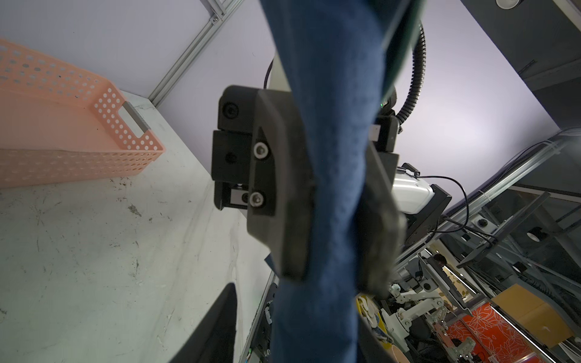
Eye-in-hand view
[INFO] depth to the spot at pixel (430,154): 689 millimeters
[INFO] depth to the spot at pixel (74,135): 395 millimeters
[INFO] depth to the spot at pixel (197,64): 761 millimeters
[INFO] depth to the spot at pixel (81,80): 418 millimeters
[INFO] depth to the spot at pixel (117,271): 306 millimeters
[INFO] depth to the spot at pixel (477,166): 673 millimeters
